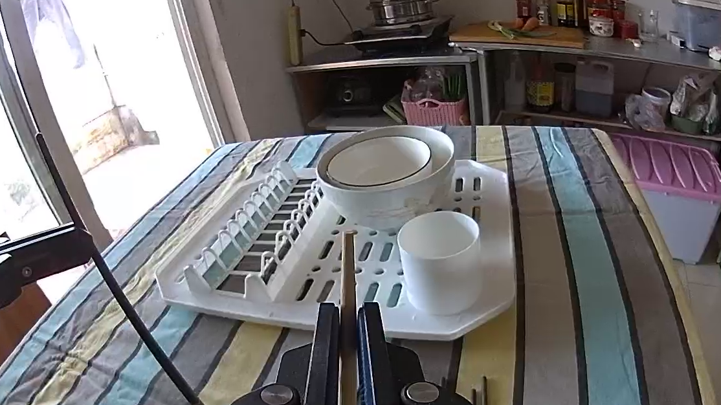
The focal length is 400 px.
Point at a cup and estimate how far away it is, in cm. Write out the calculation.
Position in the image: (437, 244)
Edges: (402, 266), (480, 260)
Size in the image = √((480 − 402)² + (266 − 260)²) = 78 px
Real size ≈ 6.2 cm
Distance from the camera = focal length × real size / size in the image = 400 × 6.2 / 78 = 31.8 cm
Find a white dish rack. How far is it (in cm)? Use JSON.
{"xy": [261, 259], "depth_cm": 44.7}
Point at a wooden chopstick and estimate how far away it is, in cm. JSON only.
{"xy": [347, 284], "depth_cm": 13.5}
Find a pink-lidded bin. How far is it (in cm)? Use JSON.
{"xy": [682, 186], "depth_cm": 94.0}
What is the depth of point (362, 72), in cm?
152.1
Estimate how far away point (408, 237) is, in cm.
33.3
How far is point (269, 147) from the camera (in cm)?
73.6
